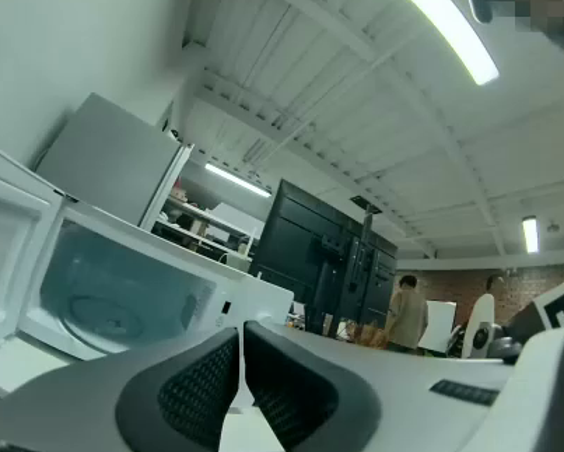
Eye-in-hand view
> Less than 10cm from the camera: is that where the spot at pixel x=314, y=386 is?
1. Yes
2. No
1
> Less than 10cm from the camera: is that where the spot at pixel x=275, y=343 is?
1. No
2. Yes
2
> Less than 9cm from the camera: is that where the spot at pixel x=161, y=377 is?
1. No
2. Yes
2
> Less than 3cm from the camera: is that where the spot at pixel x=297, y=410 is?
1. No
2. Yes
1
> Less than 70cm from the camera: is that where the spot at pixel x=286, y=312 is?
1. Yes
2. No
1
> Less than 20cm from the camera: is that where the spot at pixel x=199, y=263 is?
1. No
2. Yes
1
